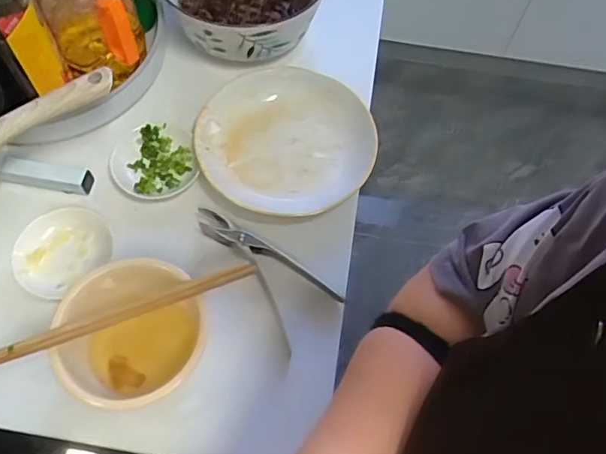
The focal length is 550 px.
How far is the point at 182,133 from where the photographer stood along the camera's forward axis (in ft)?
2.042

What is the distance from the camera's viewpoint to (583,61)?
1724mm

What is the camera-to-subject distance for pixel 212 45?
636 millimetres

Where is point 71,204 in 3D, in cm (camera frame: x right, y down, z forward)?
(-25.0, -2.4, 59.5)

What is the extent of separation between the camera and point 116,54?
23.95 inches

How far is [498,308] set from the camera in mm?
334

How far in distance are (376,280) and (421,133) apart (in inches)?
23.75

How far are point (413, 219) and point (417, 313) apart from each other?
119.9 centimetres

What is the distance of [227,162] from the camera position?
24.28 inches

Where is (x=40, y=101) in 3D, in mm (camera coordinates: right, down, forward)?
(-240, -114, 503)

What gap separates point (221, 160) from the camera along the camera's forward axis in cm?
61.0

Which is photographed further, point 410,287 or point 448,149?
point 448,149

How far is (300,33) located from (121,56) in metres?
0.206

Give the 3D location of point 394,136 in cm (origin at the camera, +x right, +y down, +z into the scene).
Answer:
(28.0, -27.8, 167.5)

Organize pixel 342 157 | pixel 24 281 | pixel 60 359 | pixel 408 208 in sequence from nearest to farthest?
pixel 60 359
pixel 24 281
pixel 342 157
pixel 408 208

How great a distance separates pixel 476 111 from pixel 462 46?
209mm

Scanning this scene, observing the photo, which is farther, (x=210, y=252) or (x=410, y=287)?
(x=210, y=252)

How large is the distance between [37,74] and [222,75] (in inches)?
8.62

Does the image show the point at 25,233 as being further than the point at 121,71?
No

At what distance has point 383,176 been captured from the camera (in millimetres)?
1601

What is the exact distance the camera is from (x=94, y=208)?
60.1cm

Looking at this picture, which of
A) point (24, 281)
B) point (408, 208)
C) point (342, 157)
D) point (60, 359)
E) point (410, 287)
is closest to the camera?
point (410, 287)

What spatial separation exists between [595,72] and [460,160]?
55.5 centimetres
